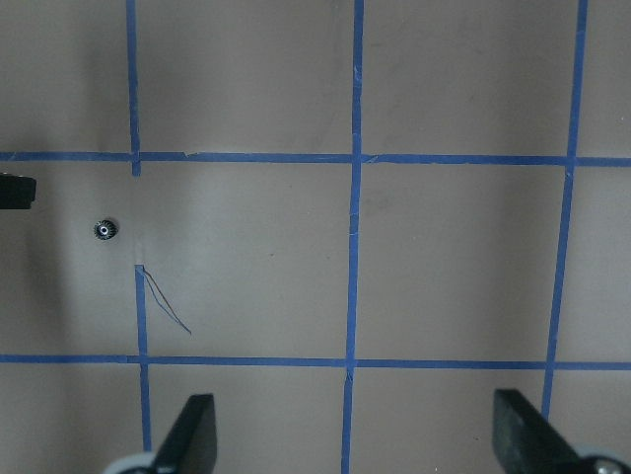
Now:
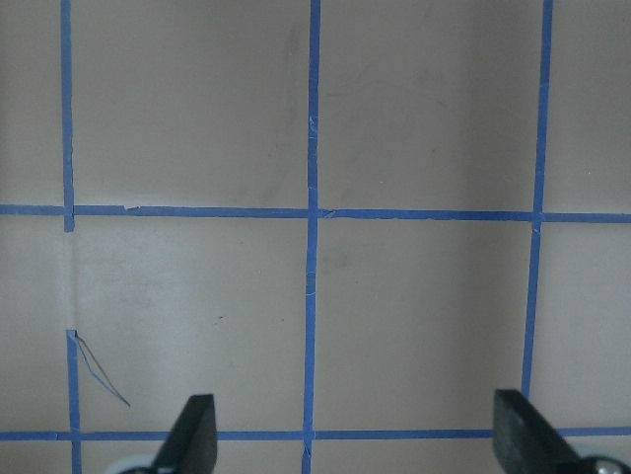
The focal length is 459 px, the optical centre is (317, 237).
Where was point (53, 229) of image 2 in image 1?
[122, 174]
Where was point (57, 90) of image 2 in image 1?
[123, 45]
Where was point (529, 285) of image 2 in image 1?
[561, 227]
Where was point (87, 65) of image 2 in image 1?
[149, 21]
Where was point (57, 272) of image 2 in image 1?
[126, 212]
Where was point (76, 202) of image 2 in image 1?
[142, 149]
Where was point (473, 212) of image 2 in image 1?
[509, 157]
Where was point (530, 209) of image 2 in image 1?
[564, 154]
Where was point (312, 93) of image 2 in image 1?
[356, 43]
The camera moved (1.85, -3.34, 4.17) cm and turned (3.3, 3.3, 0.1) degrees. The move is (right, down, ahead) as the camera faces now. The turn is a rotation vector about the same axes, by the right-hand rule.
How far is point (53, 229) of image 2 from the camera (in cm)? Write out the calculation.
In image 1: (122, 174)
Lens distortion: small
Corrected for the turn = (122, 174) rotated by (-3.3, -3.3, -0.1) degrees = (91, 200)
Disparity in x = 91 − 53 = 38 px
Pixels from centre = 91 − 317 = -226 px
Depth = (focal length × move right − pixels from centre × move ahead) / disparity = (459 × 1.85 − (-226) × 4.17) / 38 = (849.15 − (-942.42)) / 38 = 1791.57 / 38 = 47.1 cm
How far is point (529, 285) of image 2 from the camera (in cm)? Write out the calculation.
In image 1: (561, 227)
Lens distortion: small
Corrected for the turn = (561, 227) rotated by (-3.3, -3.3, -0.1) degrees = (528, 253)
Disparity in y = 253 − 285 = -32 px
Pixels from centre = 253 − 237 = 16 px
Depth = (focal length × move down − pixels from centre × move ahead) / disparity = (459 × (-3.34) − 16 × 4.17) / (-32) = (-1533.06 − 66.72) / (-32) = -1599.78 / (-32) = 50.0 cm
